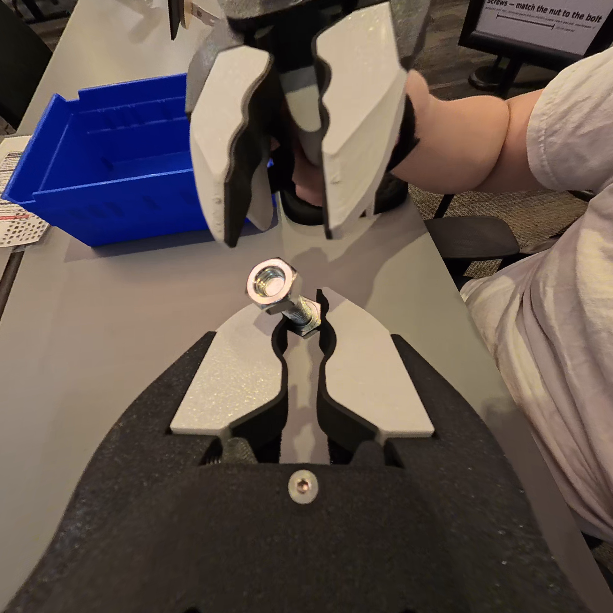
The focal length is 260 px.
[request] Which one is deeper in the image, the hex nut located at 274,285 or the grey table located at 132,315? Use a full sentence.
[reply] Of the two, the grey table located at 132,315 and the hex nut located at 274,285, the farther is the grey table.
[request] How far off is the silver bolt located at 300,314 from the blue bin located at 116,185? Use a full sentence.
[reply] As the crow flies, the blue bin located at 116,185 to the silver bolt located at 300,314 is 30.6 centimetres.
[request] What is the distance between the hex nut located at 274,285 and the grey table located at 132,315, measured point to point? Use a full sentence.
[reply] In the real scene, the hex nut located at 274,285 and the grey table located at 132,315 are separated by 31.9 centimetres, point to point.
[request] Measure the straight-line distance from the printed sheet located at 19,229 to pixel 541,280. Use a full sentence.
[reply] The 3D distance between the printed sheet located at 19,229 and pixel 541,280 comes to 71.5 centimetres.
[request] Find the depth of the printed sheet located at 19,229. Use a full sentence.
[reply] The estimated depth of the printed sheet located at 19,229 from the camera is 40.1 centimetres.
